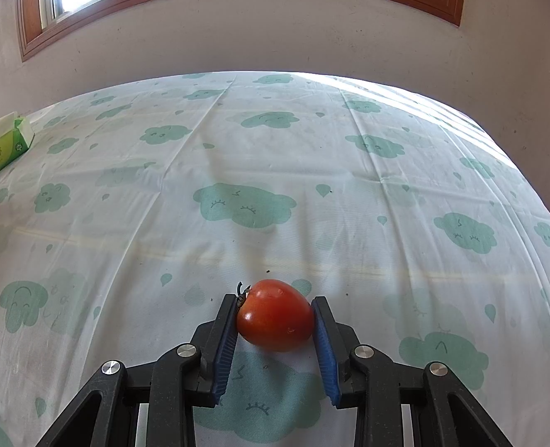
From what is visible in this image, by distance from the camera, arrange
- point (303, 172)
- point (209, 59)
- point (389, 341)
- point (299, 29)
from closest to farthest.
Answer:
point (389, 341), point (303, 172), point (299, 29), point (209, 59)

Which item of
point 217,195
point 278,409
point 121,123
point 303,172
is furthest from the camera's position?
point 121,123

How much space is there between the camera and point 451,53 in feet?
1.603

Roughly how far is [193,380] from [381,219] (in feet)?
0.521

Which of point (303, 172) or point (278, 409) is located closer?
point (278, 409)

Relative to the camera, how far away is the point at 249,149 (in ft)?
0.757

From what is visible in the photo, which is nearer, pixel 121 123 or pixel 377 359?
pixel 377 359

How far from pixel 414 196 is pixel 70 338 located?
0.900ft

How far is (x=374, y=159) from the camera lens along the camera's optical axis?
0.751 ft

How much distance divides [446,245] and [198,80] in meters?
0.457

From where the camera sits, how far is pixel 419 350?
0.359ft

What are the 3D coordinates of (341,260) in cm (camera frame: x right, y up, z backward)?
(4.0, -2.2, -14.9)

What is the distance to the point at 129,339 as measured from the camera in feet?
0.358

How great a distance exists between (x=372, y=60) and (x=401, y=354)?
2.355 ft

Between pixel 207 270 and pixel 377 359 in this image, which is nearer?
pixel 377 359

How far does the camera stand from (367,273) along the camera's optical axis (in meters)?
0.143

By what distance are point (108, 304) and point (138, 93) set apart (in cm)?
42.2

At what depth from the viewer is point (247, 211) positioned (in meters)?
0.175

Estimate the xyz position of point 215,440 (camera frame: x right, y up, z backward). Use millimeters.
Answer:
(-26, -95, -80)

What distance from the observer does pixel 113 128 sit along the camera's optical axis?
28.2 cm

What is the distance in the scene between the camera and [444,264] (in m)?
0.148

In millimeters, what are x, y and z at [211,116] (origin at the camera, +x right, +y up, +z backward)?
(-77, 132, -286)

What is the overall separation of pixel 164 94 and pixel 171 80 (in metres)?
0.090
